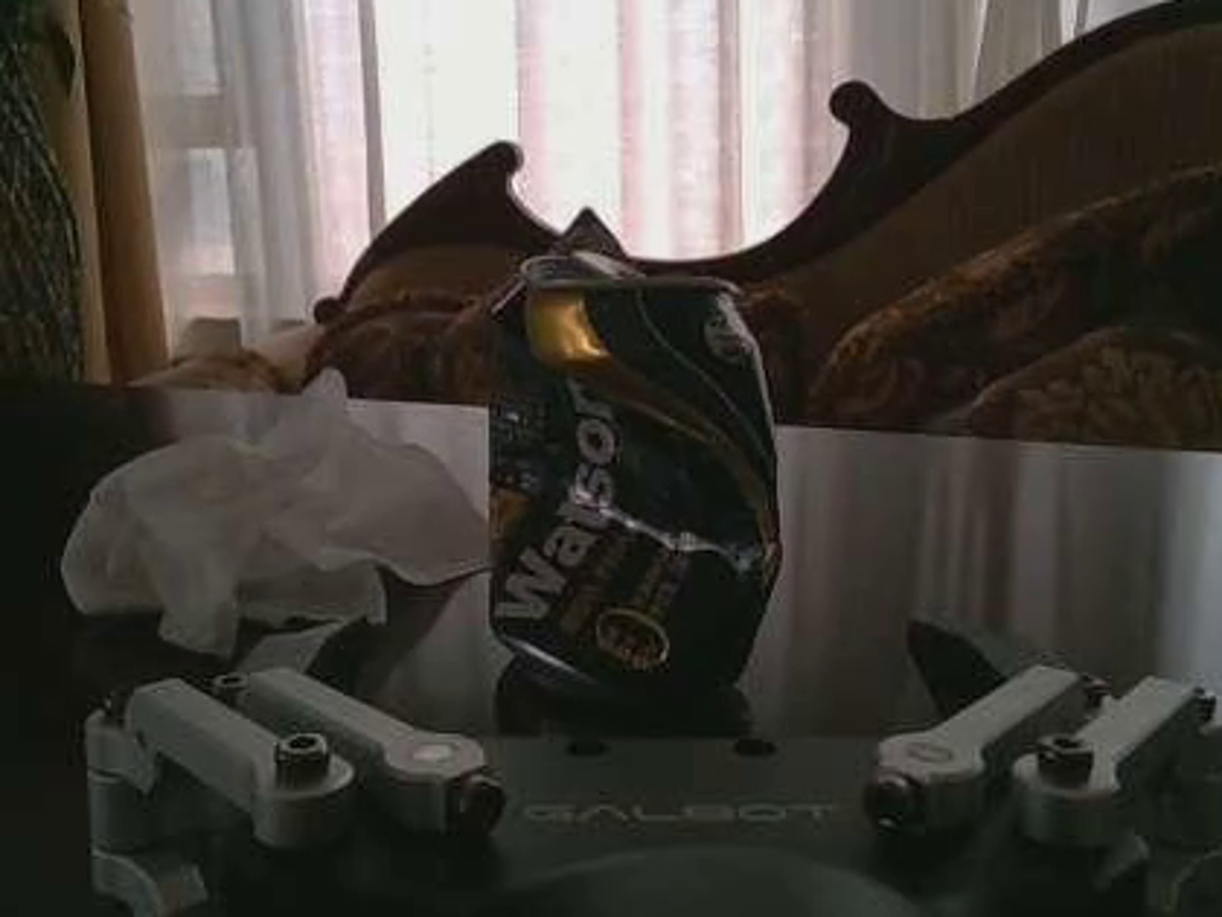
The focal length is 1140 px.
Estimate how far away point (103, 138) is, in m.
2.593
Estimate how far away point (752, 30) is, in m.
2.206
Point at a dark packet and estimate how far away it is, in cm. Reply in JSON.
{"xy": [635, 507], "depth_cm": 24.6}
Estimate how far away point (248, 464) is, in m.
0.300
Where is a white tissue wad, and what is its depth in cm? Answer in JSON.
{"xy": [213, 531], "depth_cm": 28.5}
